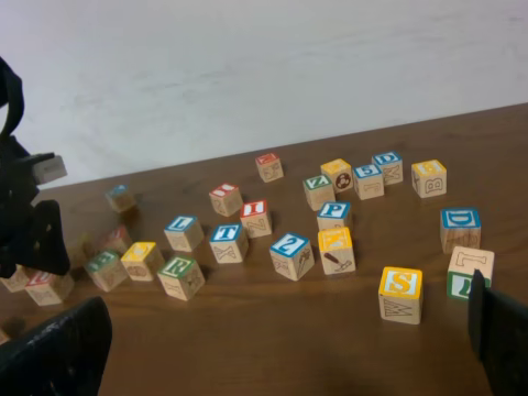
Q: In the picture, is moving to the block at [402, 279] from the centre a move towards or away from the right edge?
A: Towards.
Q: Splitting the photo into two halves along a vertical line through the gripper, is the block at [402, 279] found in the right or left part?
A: Right.
